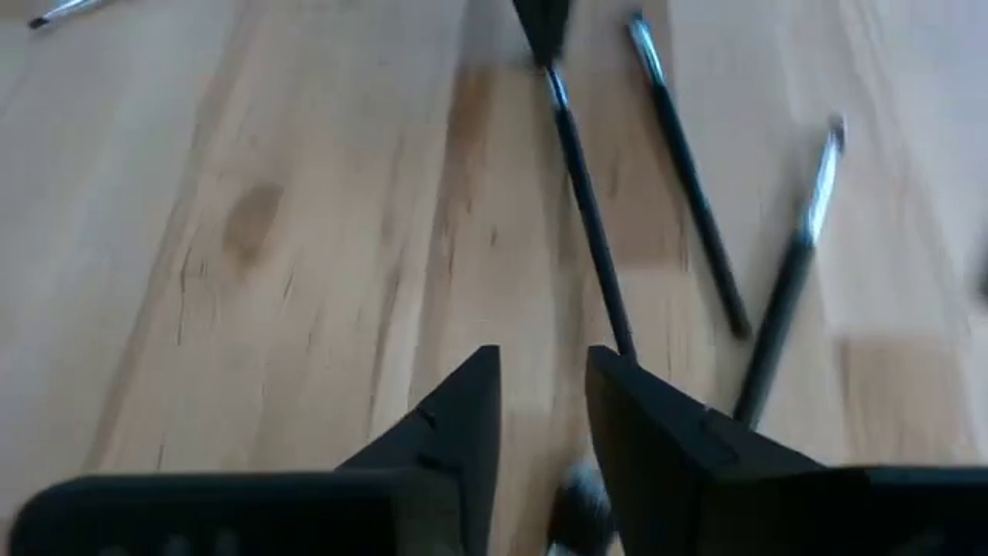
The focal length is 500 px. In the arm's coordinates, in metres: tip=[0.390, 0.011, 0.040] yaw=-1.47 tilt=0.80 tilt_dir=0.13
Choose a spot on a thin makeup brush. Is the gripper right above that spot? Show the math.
Thin makeup brush: at (544, 28)
Spot straight below the gripper: (543, 404)
Gap right in the image ~ 0.005 m
Gap up in the image ~ 0.135 m
Image right, in the arm's axes = (cos(yaw), sin(yaw)) = (cos(-1.47), sin(-1.47)) = (0.101, -0.995)
Image up, in the arm's axes = (-sin(yaw), cos(yaw)) = (0.995, 0.101)
Move = gap right * image right + gap up * image up = 0.005 * (0.101, -0.995) + 0.135 * (0.995, 0.101) = (0.135, 0.009) m
Target = tip + move = (0.390, 0.011) + (0.135, 0.009) = (0.525, 0.020) m
Distance to move = sqrt(0.135**2 + 0.009**2) = 0.135 m
Lined up (within 0.02 m)? 0.135 >= 0.02, so no
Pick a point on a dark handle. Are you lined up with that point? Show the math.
Dark handle: at (794, 271)
Spot straight below the gripper: (543, 404)
Gap right in the image ~ 0.084 m
Gap up in the image ~ 0.041 m
Image right, in the arm's axes = (cos(yaw), sin(yaw)) = (cos(-1.47), sin(-1.47)) = (0.101, -0.995)
Image up, in the arm's axes = (-sin(yaw), cos(yaw)) = (0.995, 0.101)
Move = gap right * image right + gap up * image up = 0.084 * (0.101, -0.995) + 0.041 * (0.995, 0.101) = (0.049, -0.079) m
Target = tip + move = (0.390, 0.011) + (0.049, -0.079) = (0.439, -0.068) m
Distance to move = sqrt(0.049**2 + (-0.079)**2) = 0.093 m
Lined up (within 0.02 m)? 0.093 >= 0.02, so no
